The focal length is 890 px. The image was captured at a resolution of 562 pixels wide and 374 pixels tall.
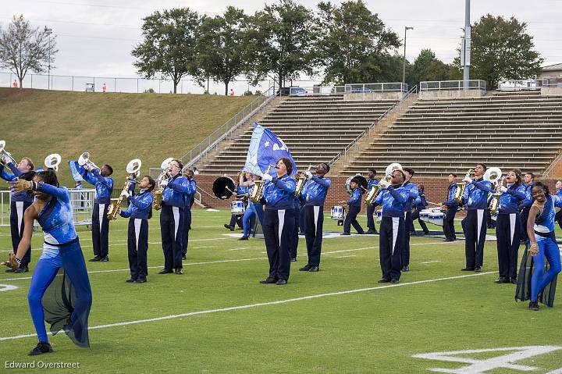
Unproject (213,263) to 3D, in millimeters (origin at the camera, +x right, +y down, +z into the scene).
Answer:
(-1171, 1326, 15438)

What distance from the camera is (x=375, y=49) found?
60.1 meters

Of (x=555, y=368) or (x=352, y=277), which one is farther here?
(x=352, y=277)

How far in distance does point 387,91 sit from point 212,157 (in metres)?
9.94

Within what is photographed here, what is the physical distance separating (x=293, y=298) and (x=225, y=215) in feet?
68.2

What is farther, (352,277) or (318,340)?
(352,277)

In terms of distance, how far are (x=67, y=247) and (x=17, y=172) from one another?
5886 millimetres

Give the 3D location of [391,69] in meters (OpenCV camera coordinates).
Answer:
(7.73, -8.20, 62.34)

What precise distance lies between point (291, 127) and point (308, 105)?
12.0 ft

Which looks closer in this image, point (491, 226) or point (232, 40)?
point (491, 226)

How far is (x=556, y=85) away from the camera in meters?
42.1

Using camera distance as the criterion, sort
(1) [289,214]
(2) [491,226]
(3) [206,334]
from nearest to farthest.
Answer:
1. (3) [206,334]
2. (1) [289,214]
3. (2) [491,226]

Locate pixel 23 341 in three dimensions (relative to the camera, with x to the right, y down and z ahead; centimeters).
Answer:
(-234, 140, 806)

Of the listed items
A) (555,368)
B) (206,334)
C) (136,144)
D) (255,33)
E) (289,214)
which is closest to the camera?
(555,368)

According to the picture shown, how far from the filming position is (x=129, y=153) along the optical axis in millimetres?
45312

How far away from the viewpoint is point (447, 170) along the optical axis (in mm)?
35688

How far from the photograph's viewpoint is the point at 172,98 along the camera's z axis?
176ft

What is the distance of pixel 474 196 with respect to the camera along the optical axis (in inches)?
559

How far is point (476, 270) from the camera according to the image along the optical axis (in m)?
14.4

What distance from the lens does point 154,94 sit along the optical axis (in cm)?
5506

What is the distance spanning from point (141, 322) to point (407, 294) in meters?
3.87

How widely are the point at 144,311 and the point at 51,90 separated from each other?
160 feet

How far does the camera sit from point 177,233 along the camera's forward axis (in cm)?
1393
